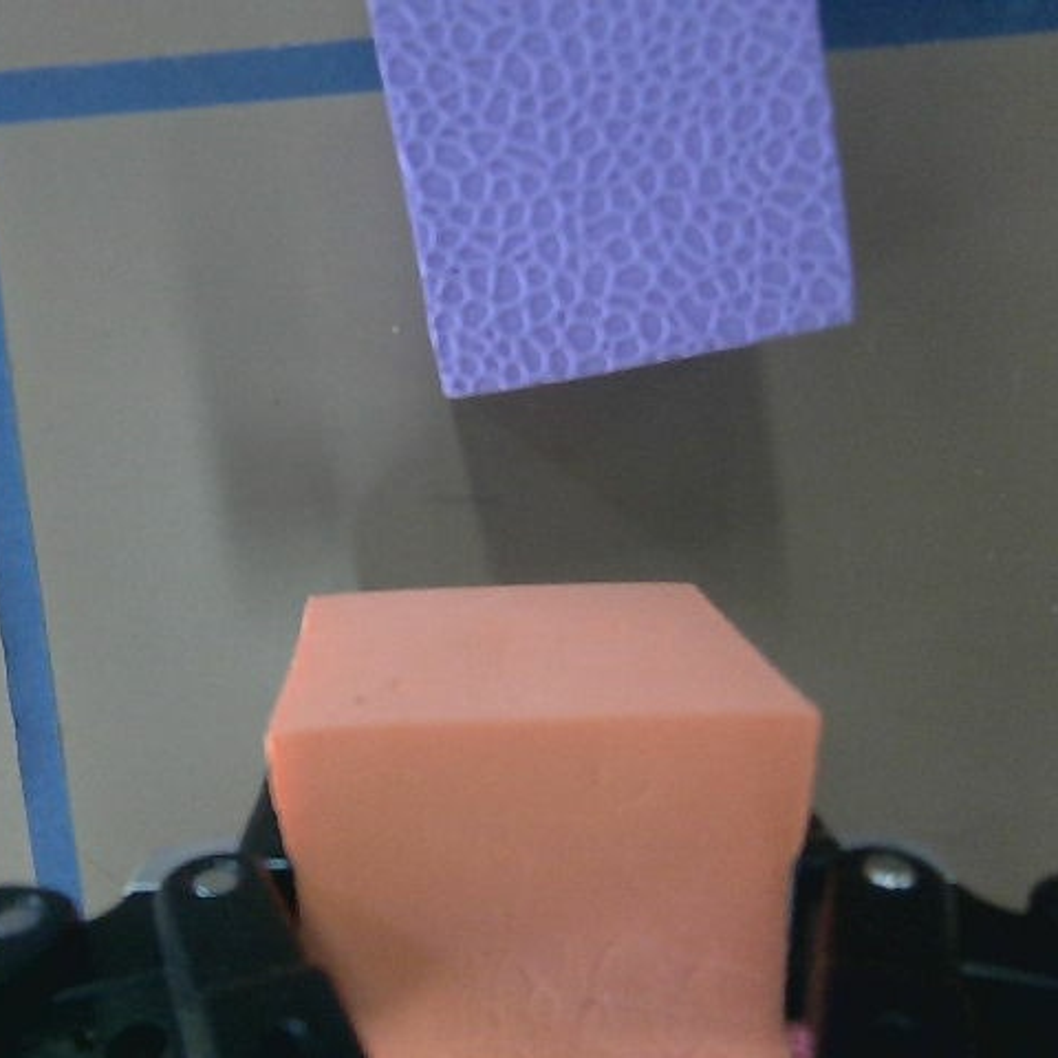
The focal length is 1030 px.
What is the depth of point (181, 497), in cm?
21.5
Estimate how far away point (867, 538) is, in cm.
21.4
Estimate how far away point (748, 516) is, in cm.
21.3
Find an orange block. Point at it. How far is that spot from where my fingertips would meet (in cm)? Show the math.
Where the fingertips would meet: at (520, 775), depth: about 15.9 cm
Orange block: at (543, 787), depth: about 11.6 cm
Ahead = object depth - fingertip depth = 11.6 - 15.9 = -4.3 cm
Right of the fingertips: about -0.1 cm
Down from the fingertips: about -0.9 cm
Total distance = sqrt(ahead^2 + right^2 + down^2) = sqrt((-4.3)^2 + (-0.1)^2 + (-0.9)^2) = 4.4 cm
